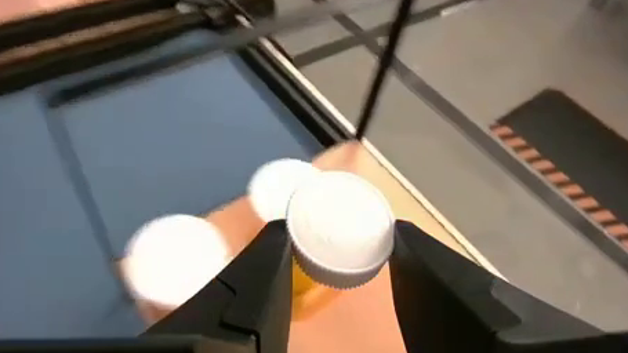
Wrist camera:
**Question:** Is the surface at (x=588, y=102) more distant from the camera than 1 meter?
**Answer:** yes

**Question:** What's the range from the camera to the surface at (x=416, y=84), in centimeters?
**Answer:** 183.4 centimeters

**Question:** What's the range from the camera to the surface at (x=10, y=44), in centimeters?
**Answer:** 40.3 centimeters

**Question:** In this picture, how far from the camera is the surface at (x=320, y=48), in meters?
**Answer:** 1.873 meters

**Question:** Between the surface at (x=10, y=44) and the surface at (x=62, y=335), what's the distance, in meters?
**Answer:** 0.281 meters

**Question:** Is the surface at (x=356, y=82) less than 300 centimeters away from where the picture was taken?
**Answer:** yes

